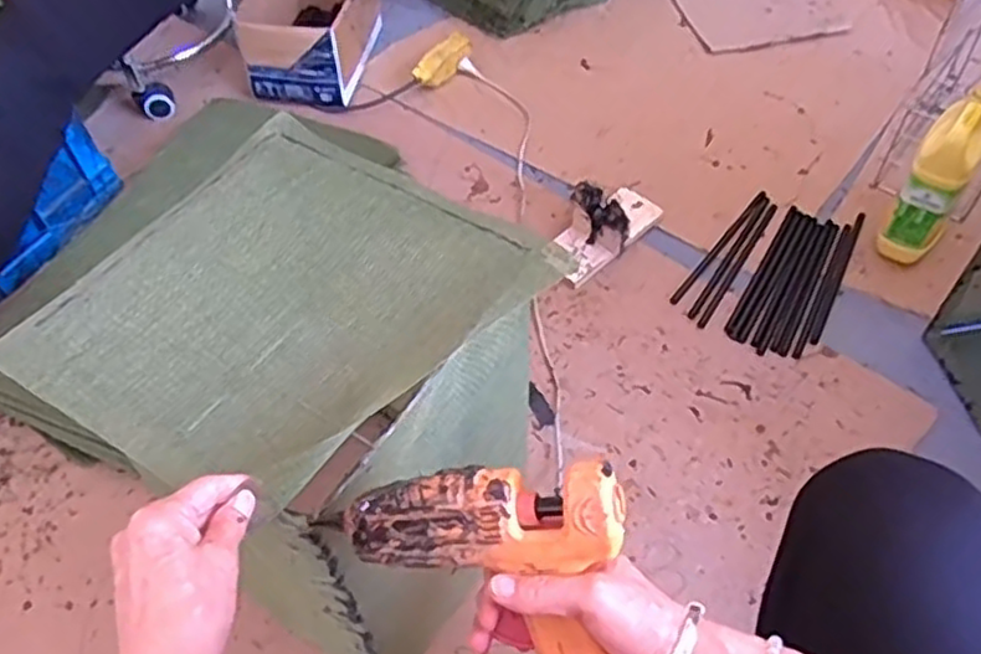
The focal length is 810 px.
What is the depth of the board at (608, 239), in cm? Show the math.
Edges: (566, 282), (659, 206)
Actual size ≈ 17.2 cm
Size in the image = √((659 − 566)² + (282 − 206)²) = 120 px
Distance from the camera = focal length × actual size / size in the image = 810 × 17.2 / 120 = 116.1 cm
